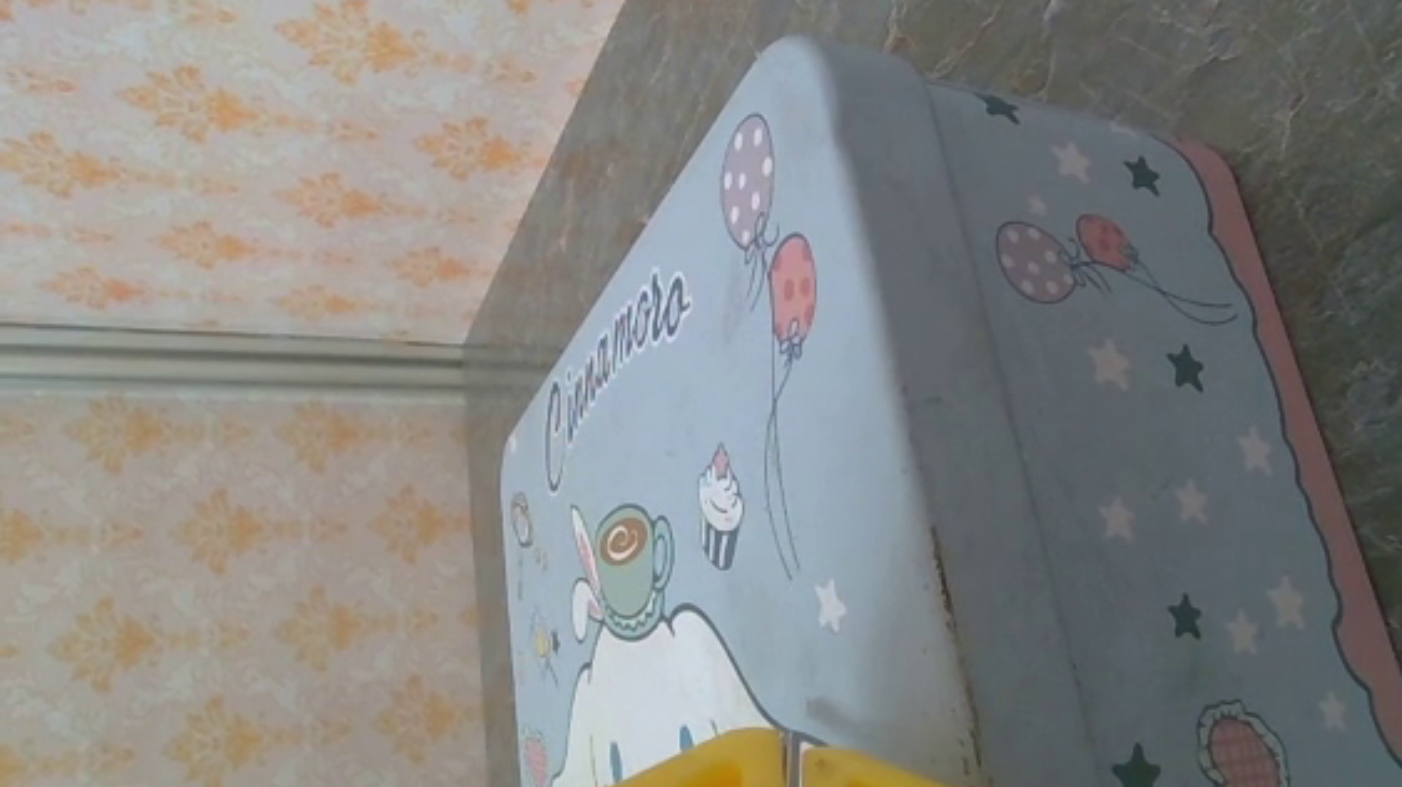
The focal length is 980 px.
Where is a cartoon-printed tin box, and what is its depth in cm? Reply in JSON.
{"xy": [922, 461], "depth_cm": 9.9}
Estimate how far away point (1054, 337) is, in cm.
11.6
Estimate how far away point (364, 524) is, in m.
0.708
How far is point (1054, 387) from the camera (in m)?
0.113
